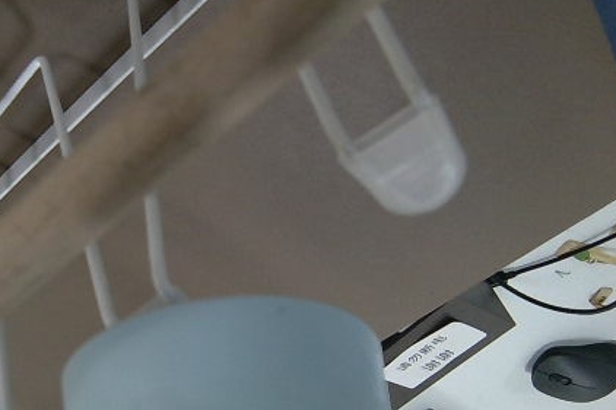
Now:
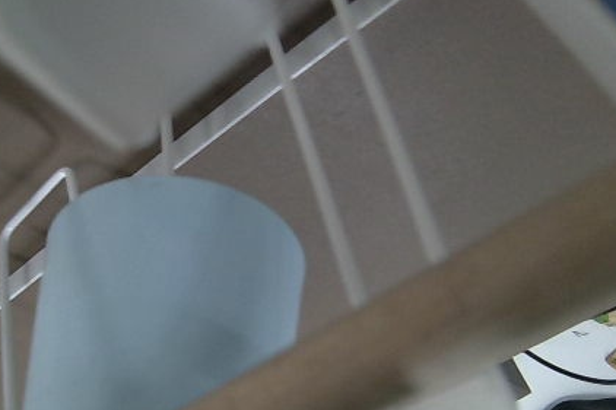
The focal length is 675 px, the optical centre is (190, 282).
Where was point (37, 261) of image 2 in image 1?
[19, 165]
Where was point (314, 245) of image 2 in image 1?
[290, 149]
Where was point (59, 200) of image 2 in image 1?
[38, 99]
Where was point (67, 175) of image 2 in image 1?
[43, 66]
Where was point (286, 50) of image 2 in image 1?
out of view
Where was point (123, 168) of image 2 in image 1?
[97, 63]
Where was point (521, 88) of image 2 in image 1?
out of view
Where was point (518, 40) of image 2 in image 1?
out of view
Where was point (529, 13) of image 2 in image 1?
out of view
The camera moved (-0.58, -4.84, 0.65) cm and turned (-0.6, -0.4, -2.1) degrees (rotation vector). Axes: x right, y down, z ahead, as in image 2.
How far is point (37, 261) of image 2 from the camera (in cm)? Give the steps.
Same point in image 1: (19, 165)
Lens distortion: small
Without the rotation = (19, 165) rotated by (0.6, 0.4, 2.1) degrees = (28, 152)
Shift in y = 152 - 261 = -109 px
Pixels from centre = 152 - 282 = -130 px
Depth = (focal length * move down - pixels from centre * move ahead) / shift = (675 * (-4.84) - (-130) * 0.65) / (-109) = (-3267 - (-84.5)) / (-109) = -3182.5 / (-109) = 29.2 cm
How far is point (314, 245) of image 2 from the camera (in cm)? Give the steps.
Same point in image 1: (290, 149)
Lens distortion: small
Without the rotation = (290, 149) rotated by (0.6, 0.4, 2.1) degrees = (300, 145)
Shift in y = 145 - 245 = -100 px
Pixels from centre = 145 - 282 = -137 px
Depth = (focal length * move down - pixels from centre * move ahead) / shift = (675 * (-4.84) - (-137) * 0.65) / (-100) = (-3267 - (-89.05)) / (-100) = -3177.95 / (-100) = 31.8 cm
